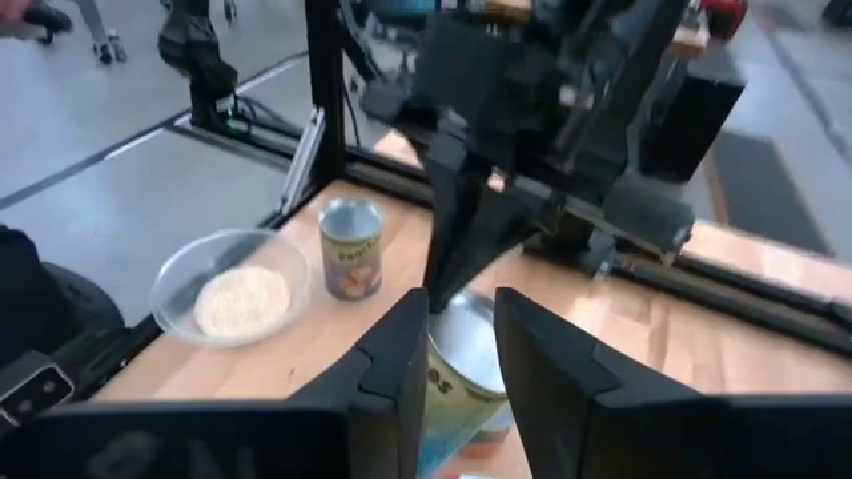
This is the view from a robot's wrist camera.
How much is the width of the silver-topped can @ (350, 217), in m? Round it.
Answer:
0.06 m
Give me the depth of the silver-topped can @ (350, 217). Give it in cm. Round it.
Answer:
45 cm
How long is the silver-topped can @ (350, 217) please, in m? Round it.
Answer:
0.11 m
